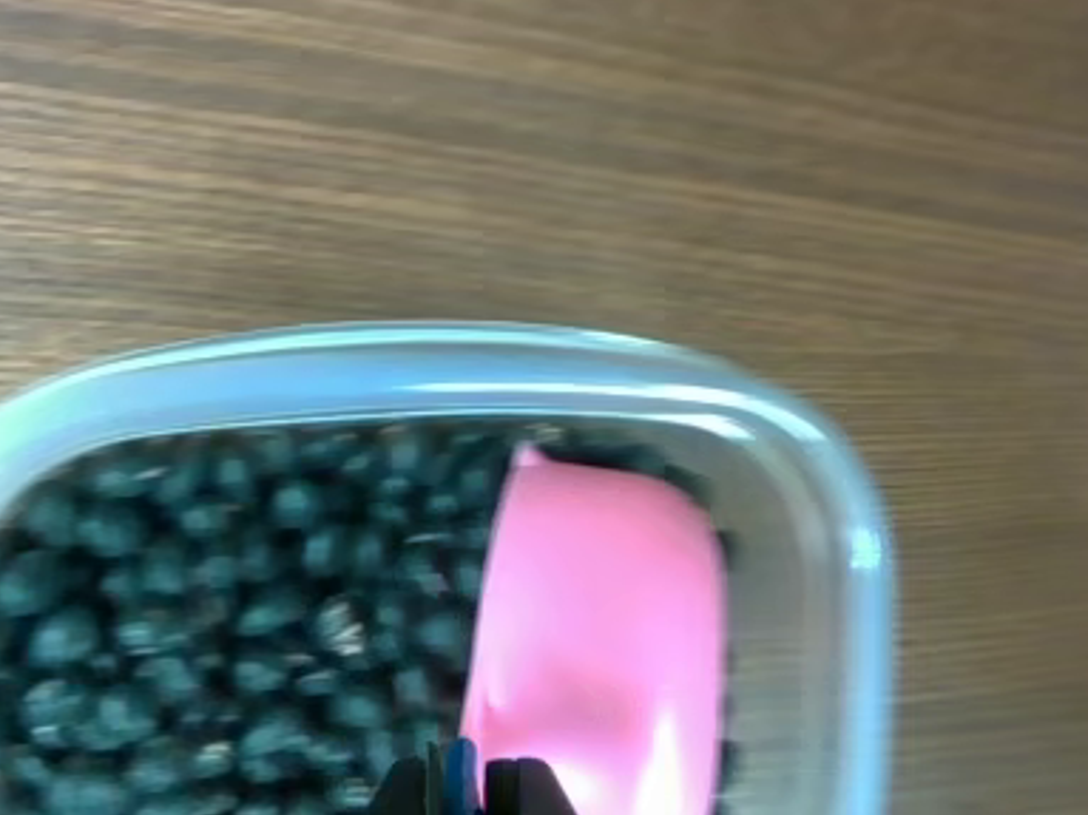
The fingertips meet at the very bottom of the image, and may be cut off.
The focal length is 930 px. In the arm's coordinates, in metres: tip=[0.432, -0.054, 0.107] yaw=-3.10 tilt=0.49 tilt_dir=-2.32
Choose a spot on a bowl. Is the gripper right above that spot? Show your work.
Bowl: at (544, 364)
Where the gripper would land: (356, 662)
Error right in the image ≈ 0.027 m
Error up in the image ≈ 0.047 m
Image right, in the arm's axes = (cos(yaw), sin(yaw)) = (cos(-3.10), sin(-3.10)) = (-0.999, -0.042)
Image up, in the arm's axes = (-sin(yaw), cos(yaw)) = (0.042, -0.999)
Move = error right × image right + error up × image up = 0.027 × (-0.999, -0.042) + 0.047 × (0.042, -0.999) = (-0.025, -0.048) m
Target = tip + move = (0.432, -0.054) + (-0.025, -0.048) = (0.407, -0.102) m
Distance to move = √((-0.025)² + (-0.048)²) = 0.054 m
Lined up (within 0.02 m)? 0.054 ≥ 0.02, so no
